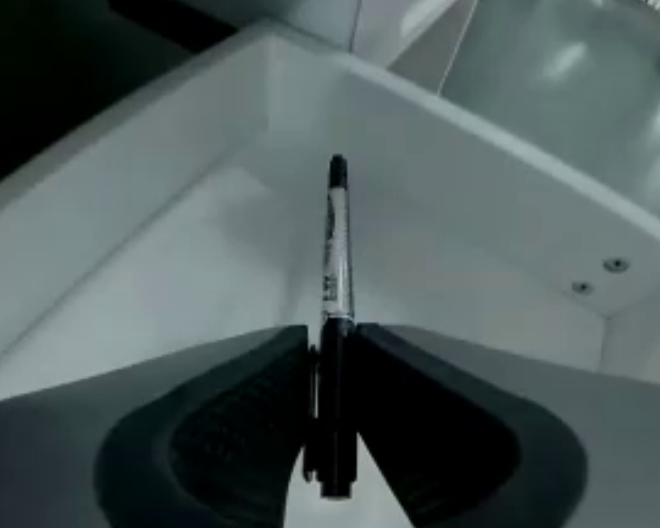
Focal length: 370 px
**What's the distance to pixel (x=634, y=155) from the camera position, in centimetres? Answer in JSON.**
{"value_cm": 138.2}

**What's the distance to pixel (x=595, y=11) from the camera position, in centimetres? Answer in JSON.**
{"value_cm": 204.2}

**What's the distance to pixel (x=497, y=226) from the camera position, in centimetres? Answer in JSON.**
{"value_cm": 22.3}

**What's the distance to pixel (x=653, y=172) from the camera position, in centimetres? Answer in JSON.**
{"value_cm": 136.1}

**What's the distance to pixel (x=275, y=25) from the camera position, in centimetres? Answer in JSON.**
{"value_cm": 20.3}

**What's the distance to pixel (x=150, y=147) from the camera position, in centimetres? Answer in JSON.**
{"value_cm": 18.5}

